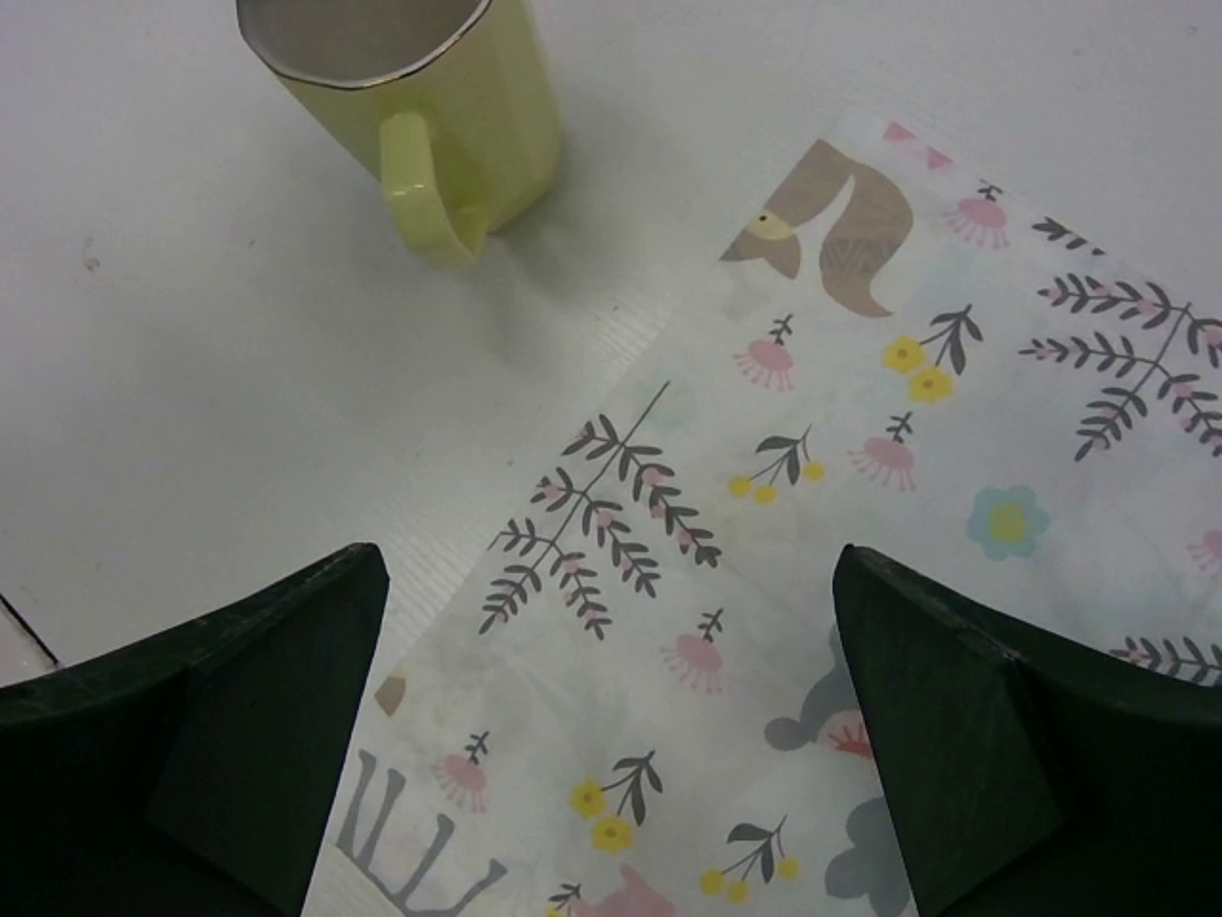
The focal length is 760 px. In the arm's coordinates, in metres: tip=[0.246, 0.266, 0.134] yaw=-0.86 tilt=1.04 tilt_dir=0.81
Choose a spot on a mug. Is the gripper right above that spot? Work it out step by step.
Mug: pixel (434, 94)
Going straight down, the gripper lands at: (671, 573)
Gap right in the picture ≈ -0.054 m
Gap up in the picture ≈ 0.131 m
Picture right, in the arm's axes = (cos(yaw), sin(yaw)) = (cos(-0.86), sin(-0.86)) = (0.652, -0.758)
Picture up, in the arm's axes = (-sin(yaw), cos(yaw)) = (0.758, 0.652)
Move = gap right × picture right + gap up × picture up = -0.054 × (0.652, -0.758) + 0.131 × (0.758, 0.652) = (0.064, 0.126) m
New position = tip + move = (0.246, 0.266) + (0.064, 0.126) = (0.310, 0.392) m
Distance to move = √(0.064² + 0.126²) = 0.141 m
Lined up (within 0.02 m)? 0.141 ≥ 0.02, so no
